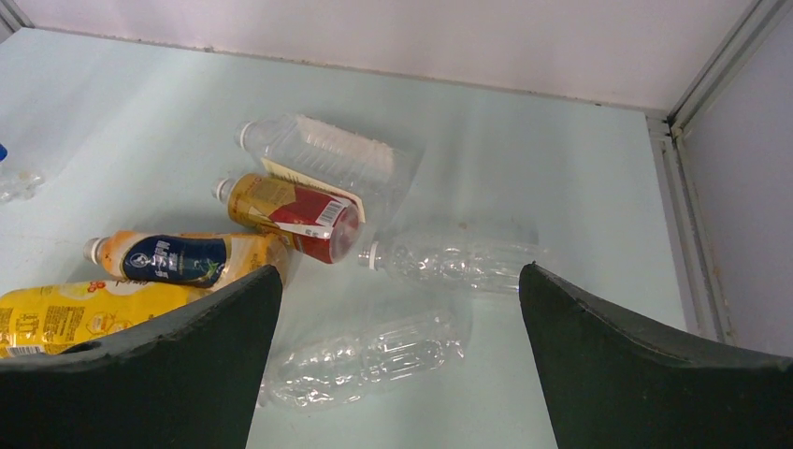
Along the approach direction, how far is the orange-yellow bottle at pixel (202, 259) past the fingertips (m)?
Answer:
about 0.152 m
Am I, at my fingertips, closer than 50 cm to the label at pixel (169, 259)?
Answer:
yes
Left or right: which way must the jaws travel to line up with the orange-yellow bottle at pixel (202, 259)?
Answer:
left
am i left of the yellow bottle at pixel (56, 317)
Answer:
no
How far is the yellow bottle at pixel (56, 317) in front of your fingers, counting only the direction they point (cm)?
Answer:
about 9.0 cm
